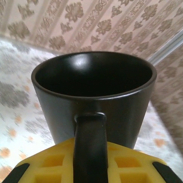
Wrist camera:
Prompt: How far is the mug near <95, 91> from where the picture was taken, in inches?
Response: It's about 6.3 inches away.

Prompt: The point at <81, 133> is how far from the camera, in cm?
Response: Maybe 6.8 centimetres.

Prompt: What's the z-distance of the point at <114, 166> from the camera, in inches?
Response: It's roughly 2.4 inches from the lens.

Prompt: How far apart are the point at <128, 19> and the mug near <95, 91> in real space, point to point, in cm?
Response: Best guess: 54.2 centimetres.

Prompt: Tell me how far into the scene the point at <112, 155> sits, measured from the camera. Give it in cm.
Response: Looks like 6.9 centimetres.

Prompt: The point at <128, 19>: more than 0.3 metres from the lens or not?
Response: Yes

